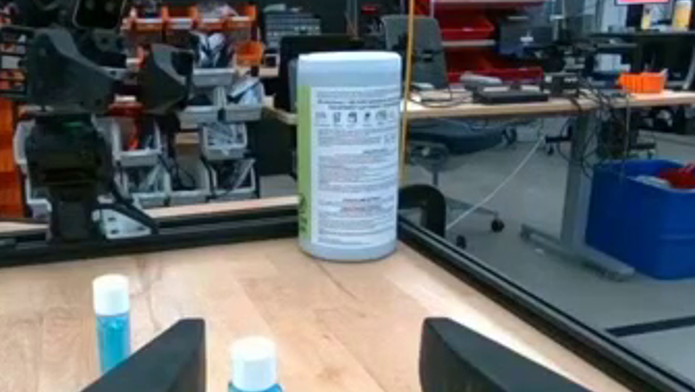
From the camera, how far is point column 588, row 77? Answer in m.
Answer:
3.11 m.
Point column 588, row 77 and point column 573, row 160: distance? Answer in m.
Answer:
0.37 m.
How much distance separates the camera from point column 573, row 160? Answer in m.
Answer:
3.19 m.
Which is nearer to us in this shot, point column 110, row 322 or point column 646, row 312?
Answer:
Point column 110, row 322.
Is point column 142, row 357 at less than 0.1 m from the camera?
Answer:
Yep.
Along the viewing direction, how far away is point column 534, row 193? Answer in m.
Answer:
4.32 m.
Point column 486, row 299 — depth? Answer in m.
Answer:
0.63 m.
